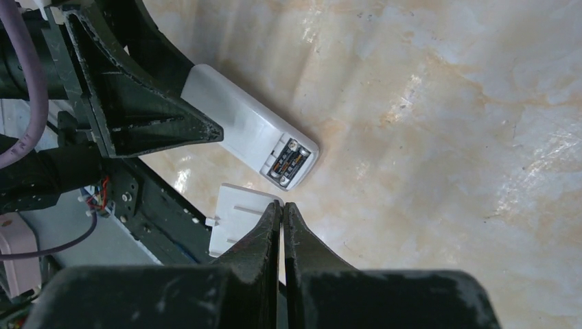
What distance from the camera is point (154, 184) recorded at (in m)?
0.389

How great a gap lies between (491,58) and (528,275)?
0.149m

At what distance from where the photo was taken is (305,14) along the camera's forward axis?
0.231 metres

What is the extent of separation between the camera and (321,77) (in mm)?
239

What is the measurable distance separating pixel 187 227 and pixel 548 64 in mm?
375

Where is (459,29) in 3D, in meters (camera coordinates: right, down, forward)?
(0.106, -0.086, 0.184)

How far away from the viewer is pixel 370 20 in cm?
20.8

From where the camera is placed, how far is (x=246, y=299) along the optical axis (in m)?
0.044

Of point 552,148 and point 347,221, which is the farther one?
point 347,221

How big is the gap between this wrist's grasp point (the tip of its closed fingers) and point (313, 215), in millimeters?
135

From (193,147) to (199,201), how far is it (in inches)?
2.60

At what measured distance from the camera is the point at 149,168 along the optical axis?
15.63 inches

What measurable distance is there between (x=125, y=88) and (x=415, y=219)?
228 mm

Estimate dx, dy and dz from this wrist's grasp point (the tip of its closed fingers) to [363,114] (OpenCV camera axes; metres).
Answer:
(0.060, -0.061, 0.081)

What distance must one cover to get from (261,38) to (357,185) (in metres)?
0.151

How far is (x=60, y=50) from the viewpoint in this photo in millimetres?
173

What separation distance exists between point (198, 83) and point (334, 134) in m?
0.132

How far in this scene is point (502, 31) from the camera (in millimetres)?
174

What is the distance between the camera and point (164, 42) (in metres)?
0.250

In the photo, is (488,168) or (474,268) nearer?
(488,168)

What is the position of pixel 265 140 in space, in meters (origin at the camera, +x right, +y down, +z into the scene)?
(-0.022, -0.023, 0.260)

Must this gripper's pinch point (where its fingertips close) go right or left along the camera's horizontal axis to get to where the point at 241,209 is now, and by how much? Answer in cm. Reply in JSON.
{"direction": "left", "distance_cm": 2.1}

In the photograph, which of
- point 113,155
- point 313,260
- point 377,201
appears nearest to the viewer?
point 313,260

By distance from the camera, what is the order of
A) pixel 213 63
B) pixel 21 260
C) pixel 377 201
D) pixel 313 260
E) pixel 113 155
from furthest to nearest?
pixel 21 260 > pixel 213 63 > pixel 377 201 > pixel 113 155 > pixel 313 260

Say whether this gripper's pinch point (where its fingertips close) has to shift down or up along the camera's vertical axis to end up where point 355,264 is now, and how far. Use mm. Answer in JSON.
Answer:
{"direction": "down", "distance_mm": 69}

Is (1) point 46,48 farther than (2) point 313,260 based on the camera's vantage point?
Yes

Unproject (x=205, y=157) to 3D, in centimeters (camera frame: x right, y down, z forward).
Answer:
(-9.5, -1.0, 33.1)
